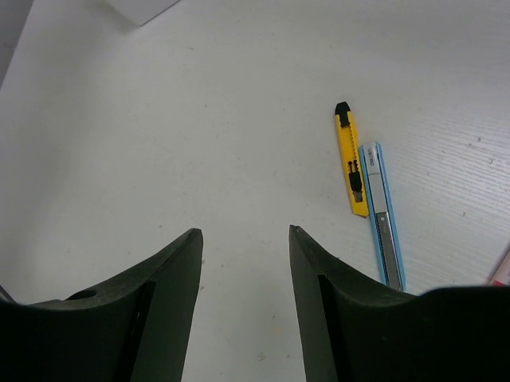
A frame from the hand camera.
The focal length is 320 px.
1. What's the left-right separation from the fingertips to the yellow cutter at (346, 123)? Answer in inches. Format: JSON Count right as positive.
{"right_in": 3.3}
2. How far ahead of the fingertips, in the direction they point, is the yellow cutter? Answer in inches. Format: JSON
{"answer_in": 5.6}
